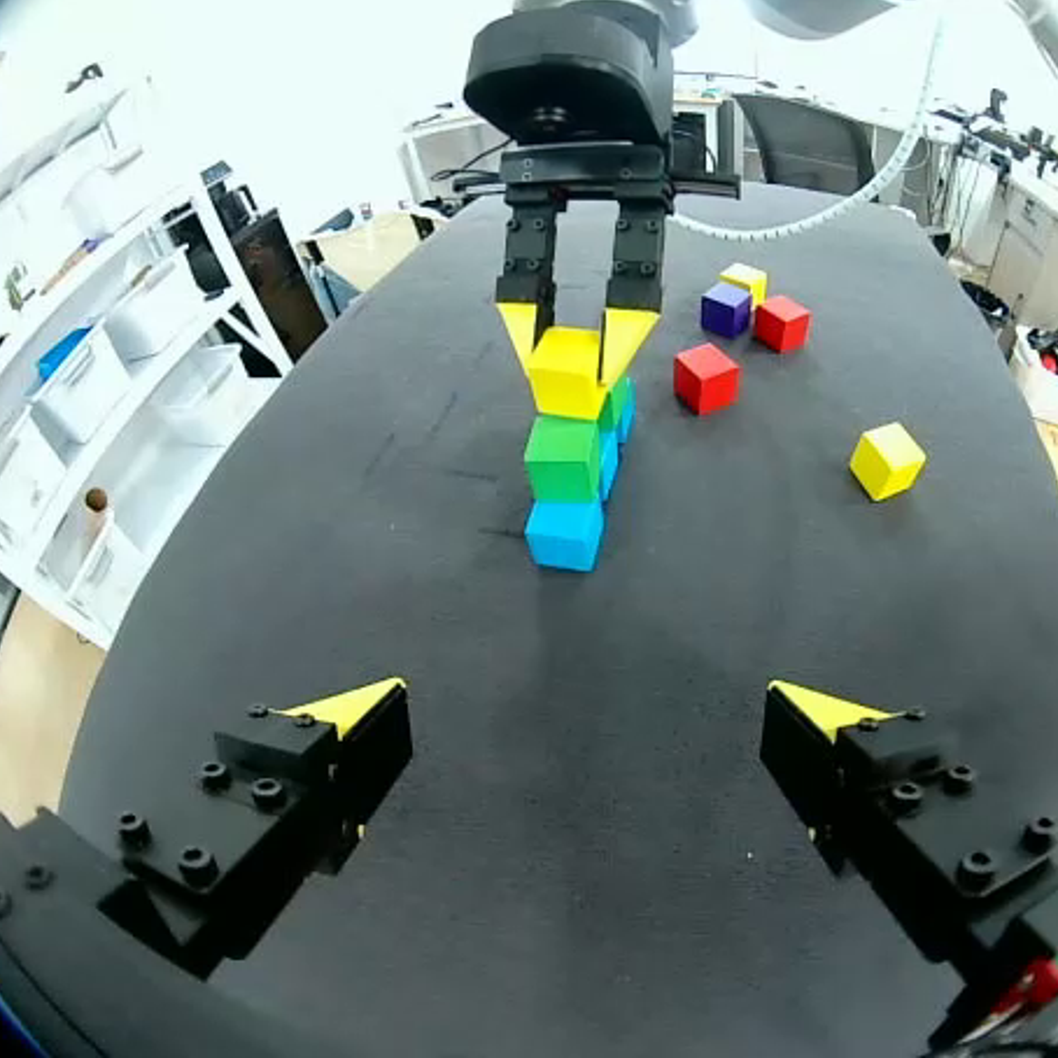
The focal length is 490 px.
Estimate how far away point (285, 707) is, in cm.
21.5
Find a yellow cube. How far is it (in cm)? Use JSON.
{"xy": [884, 462], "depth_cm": 23.3}
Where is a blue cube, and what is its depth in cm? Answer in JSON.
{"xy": [565, 532], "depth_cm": 22.8}
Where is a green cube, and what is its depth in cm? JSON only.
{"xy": [565, 450], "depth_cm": 22.1}
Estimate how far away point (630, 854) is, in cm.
16.4
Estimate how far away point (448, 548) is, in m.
0.27
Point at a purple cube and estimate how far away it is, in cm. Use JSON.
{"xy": [725, 301], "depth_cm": 33.5}
